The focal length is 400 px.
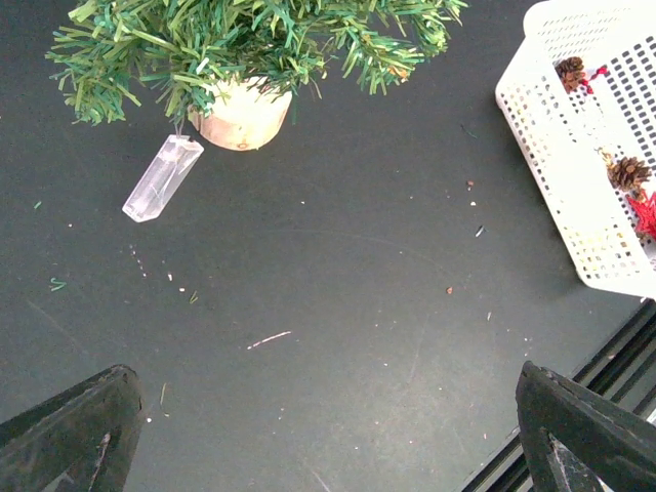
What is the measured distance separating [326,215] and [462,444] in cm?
26.3

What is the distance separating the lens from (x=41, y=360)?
0.305 m

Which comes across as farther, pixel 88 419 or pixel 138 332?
pixel 138 332

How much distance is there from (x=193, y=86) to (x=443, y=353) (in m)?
0.343

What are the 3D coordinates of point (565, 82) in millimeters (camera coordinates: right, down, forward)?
(304, -214, 514)

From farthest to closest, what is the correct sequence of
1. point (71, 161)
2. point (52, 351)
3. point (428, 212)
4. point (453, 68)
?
point (453, 68), point (428, 212), point (71, 161), point (52, 351)

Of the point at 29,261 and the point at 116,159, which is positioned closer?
the point at 29,261

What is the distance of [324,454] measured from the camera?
353 millimetres

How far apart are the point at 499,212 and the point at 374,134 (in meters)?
0.174

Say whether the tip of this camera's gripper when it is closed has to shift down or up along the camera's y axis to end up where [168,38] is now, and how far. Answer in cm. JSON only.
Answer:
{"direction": "up", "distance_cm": 12.5}

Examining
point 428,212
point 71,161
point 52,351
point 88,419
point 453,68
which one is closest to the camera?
point 88,419

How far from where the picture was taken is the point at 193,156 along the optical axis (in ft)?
1.063

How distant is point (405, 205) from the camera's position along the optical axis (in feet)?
1.421

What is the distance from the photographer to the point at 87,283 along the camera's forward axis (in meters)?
0.325

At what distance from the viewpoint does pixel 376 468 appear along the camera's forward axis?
36.4 centimetres

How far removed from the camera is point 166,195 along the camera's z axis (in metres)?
0.336

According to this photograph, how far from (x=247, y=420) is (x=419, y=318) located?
19.1 cm

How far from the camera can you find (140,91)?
37.2 cm

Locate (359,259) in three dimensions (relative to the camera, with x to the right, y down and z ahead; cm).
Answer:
(3.0, 1.1, 40.3)

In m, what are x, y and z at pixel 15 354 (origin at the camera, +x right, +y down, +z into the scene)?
(-0.237, 0.080, 0.301)

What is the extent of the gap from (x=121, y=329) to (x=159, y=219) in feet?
0.319

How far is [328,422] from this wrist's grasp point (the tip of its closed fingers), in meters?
0.291

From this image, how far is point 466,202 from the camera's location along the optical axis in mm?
459

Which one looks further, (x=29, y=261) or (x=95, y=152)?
(x=95, y=152)

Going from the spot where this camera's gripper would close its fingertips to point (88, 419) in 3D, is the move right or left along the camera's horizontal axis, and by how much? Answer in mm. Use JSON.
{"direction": "left", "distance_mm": 45}

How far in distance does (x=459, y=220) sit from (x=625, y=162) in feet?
0.813

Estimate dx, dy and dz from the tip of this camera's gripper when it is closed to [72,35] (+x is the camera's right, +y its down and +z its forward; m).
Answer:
(-0.130, -0.140, 0.105)
